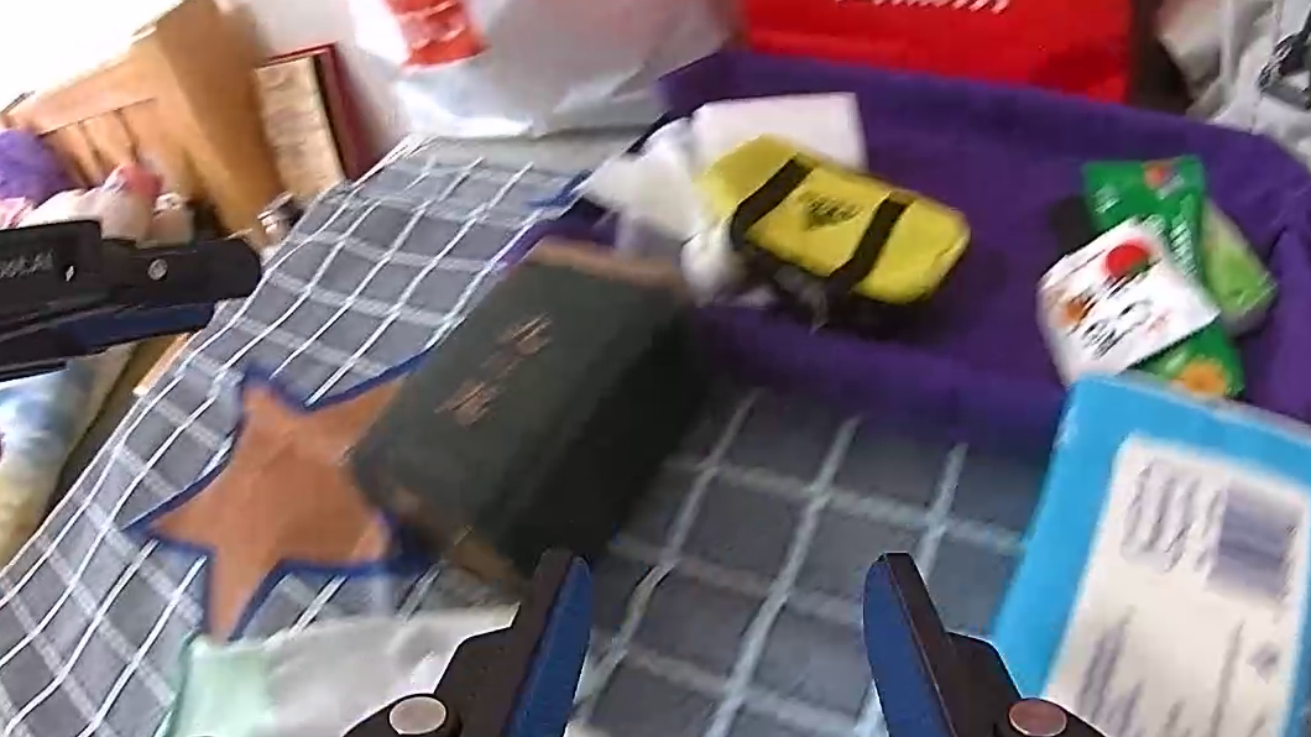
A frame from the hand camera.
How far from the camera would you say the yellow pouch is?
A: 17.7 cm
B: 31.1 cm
B

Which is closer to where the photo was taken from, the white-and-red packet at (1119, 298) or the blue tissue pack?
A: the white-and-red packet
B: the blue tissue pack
B

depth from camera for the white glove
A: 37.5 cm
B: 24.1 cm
B

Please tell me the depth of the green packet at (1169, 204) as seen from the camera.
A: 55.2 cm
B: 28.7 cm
B

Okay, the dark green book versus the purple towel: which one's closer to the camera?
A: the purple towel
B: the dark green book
B

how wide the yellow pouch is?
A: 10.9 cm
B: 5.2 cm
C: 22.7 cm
A

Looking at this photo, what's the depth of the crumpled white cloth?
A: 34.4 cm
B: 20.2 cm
A

